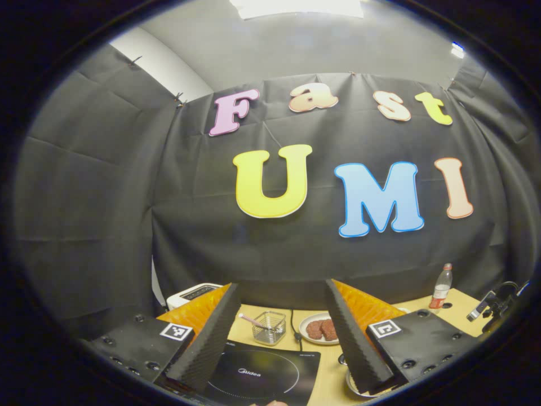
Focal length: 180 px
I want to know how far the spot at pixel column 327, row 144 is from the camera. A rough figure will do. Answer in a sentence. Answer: Seen from the camera, the spot at pixel column 327, row 144 lies at a depth of 29in.
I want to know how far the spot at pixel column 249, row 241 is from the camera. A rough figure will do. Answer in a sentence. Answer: Seen from the camera, the spot at pixel column 249, row 241 lies at a depth of 29in.
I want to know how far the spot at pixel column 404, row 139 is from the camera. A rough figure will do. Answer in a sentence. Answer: Seen from the camera, the spot at pixel column 404, row 139 lies at a depth of 25in.
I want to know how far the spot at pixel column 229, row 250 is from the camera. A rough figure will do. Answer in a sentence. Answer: Seen from the camera, the spot at pixel column 229, row 250 lies at a depth of 30in.
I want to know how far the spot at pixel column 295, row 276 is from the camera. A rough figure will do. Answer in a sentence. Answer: Seen from the camera, the spot at pixel column 295, row 276 lies at a depth of 26in.
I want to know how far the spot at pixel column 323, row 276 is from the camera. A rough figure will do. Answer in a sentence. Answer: Seen from the camera, the spot at pixel column 323, row 276 lies at a depth of 25in.
